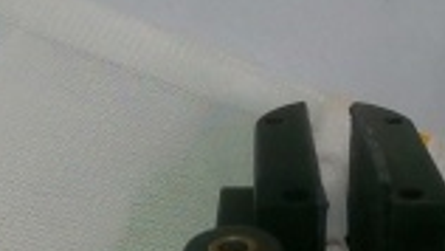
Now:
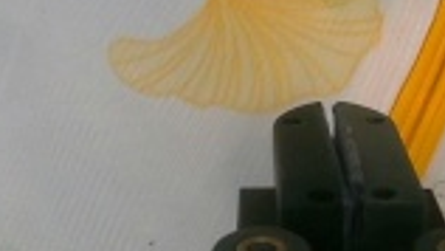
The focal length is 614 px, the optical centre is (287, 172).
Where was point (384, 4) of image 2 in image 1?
out of view
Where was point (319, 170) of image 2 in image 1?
on the gripper
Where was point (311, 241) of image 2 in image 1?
on the gripper
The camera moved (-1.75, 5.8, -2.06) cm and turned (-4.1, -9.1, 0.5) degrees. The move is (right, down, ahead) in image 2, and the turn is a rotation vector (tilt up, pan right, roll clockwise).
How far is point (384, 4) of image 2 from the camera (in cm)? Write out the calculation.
Same point in image 1: out of view, so can't triangulate
Depth ~ 12.2 cm
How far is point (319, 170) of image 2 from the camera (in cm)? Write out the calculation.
Same point in image 1: it moves with the camera, so can't triangulate
Depth ~ 7.7 cm
